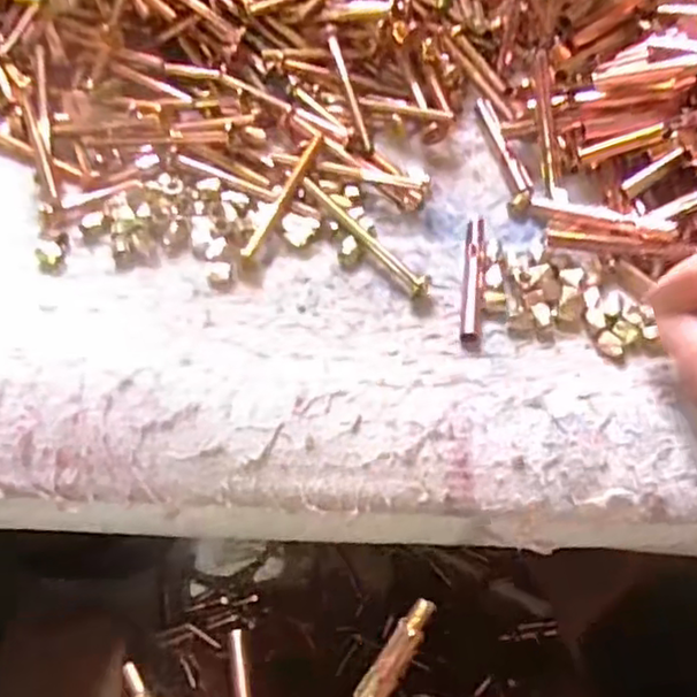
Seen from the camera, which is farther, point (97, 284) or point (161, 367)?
point (97, 284)

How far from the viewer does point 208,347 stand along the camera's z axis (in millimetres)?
267

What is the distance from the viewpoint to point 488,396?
0.852 ft

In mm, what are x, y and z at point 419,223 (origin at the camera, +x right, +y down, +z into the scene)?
(30, -53, 315)

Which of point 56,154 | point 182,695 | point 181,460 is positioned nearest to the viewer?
point 181,460

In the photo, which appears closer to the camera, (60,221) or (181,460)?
(181,460)

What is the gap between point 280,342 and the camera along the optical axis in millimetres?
272

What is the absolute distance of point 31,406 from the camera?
249 mm

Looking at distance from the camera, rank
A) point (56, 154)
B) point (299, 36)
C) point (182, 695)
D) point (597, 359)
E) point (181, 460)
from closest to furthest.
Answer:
point (181, 460) → point (597, 359) → point (56, 154) → point (299, 36) → point (182, 695)

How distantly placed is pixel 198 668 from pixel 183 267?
0.482 metres

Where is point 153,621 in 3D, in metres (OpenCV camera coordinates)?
(-0.182, 0.254, 0.686)

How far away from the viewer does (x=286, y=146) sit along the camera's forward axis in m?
0.336

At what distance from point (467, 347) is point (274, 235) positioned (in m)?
0.092

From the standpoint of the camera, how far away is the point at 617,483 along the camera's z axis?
24.7 centimetres

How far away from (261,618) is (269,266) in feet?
1.577

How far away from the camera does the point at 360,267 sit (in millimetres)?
297

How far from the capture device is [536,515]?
0.807ft

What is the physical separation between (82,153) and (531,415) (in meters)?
0.221

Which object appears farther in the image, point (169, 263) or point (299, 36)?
point (299, 36)

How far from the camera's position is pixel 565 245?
11.98 inches

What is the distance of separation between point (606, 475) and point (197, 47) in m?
0.271

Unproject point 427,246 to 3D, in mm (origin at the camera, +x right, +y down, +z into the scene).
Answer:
(33, -42, 307)

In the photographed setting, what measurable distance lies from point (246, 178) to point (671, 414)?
7.46 inches
